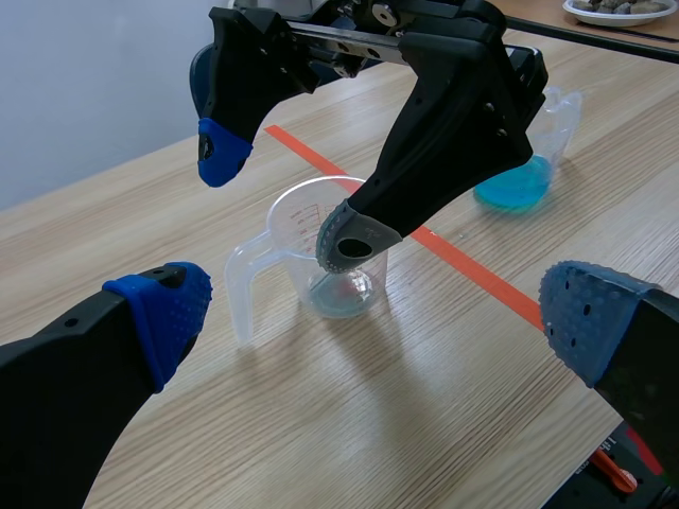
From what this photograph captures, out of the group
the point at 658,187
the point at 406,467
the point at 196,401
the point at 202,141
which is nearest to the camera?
the point at 202,141

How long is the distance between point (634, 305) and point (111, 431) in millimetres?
104

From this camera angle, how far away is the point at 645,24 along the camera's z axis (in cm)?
72.0

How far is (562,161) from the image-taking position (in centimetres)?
46.9

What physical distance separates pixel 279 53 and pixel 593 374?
206 millimetres

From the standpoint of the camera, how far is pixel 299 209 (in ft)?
1.13

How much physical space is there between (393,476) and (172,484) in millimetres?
142

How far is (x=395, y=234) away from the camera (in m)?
0.15

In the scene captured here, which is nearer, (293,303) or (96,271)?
(293,303)

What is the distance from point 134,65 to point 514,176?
110.8cm

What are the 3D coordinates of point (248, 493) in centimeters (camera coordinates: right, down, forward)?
(-5.8, 14.3, 25.7)

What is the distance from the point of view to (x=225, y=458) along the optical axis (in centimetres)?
27.4

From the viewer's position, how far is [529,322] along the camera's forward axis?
0.32 meters

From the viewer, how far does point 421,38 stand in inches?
4.88

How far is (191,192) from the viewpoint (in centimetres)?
51.0

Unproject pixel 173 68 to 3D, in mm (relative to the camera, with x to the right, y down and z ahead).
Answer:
(-499, -577, 1223)

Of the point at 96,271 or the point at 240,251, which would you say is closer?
the point at 240,251

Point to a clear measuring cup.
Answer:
(315, 225)
